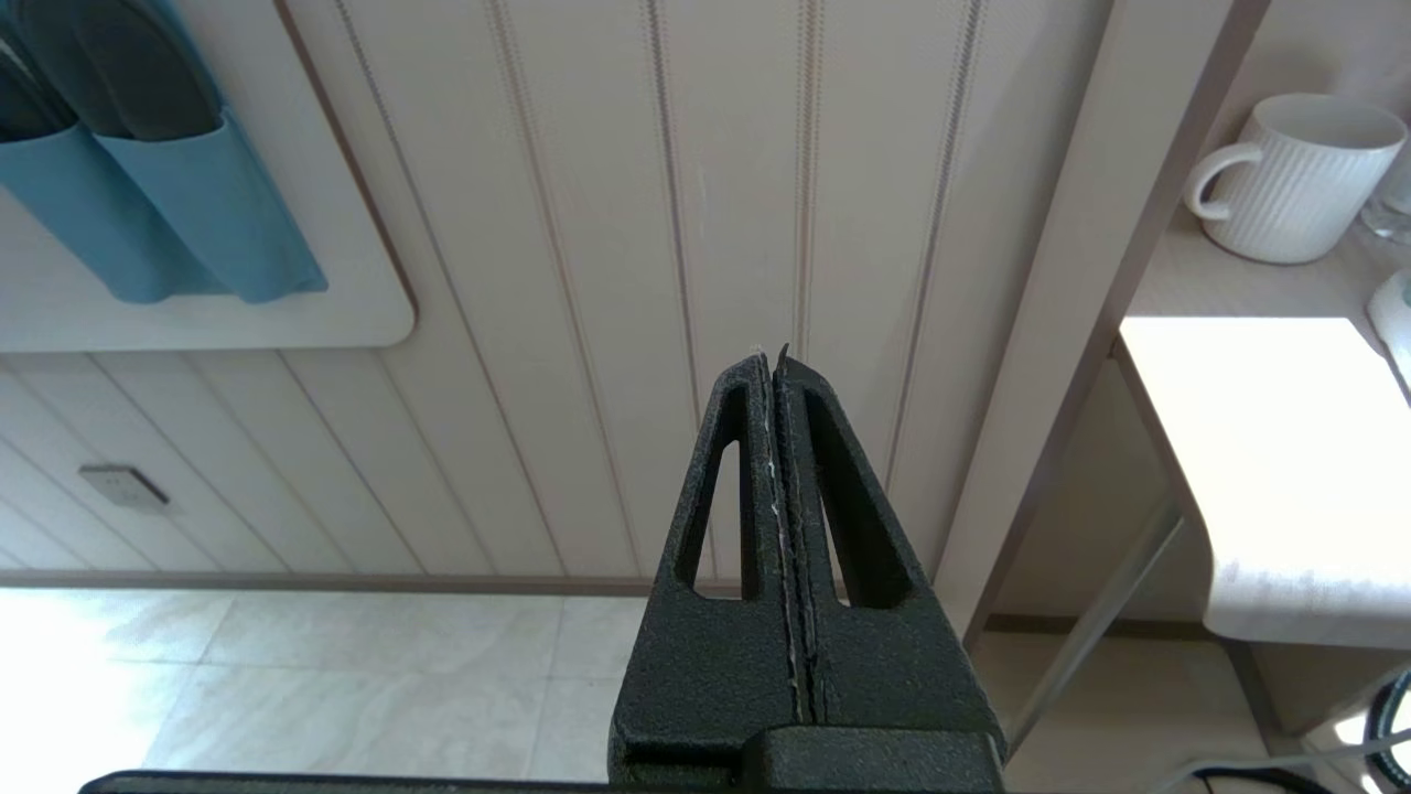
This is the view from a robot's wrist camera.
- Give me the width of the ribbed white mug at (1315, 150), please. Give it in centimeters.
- Around 9.0 cm, I'd say.
